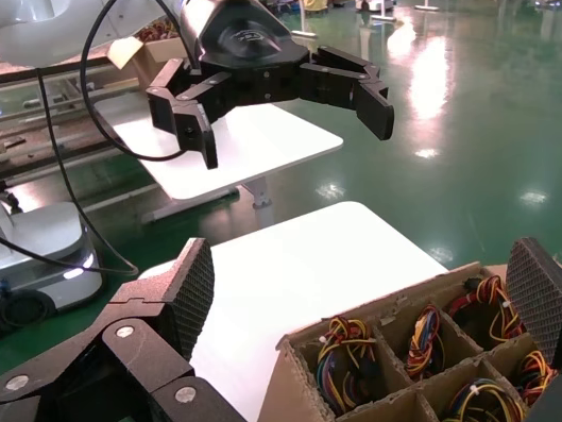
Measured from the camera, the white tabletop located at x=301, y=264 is 96 cm away.
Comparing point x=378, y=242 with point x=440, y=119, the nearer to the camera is point x=378, y=242.
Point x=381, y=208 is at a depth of 229 cm.
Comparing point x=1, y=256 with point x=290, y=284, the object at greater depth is point x=1, y=256.
